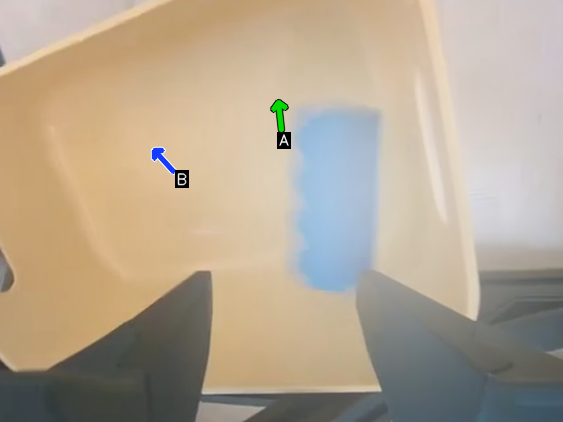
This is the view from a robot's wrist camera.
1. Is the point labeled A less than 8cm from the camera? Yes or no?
No.
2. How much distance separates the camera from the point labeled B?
The point labeled B appears at a camera distance of 20.6cm.
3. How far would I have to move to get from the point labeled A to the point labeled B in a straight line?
The point labeled A and the point labeled B are 6.9cm apart.
